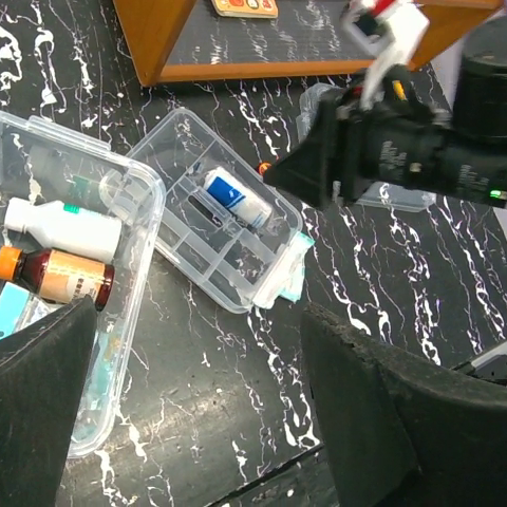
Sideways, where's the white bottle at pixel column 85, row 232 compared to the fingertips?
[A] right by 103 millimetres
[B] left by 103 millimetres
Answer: [B] left by 103 millimetres
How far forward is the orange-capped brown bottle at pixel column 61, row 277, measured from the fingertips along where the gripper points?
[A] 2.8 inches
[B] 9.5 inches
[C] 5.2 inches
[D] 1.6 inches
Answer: [C] 5.2 inches
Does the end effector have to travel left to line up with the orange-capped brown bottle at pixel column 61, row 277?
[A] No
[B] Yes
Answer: [B] Yes
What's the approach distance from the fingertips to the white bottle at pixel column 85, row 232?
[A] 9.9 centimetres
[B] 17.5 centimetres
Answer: [B] 17.5 centimetres
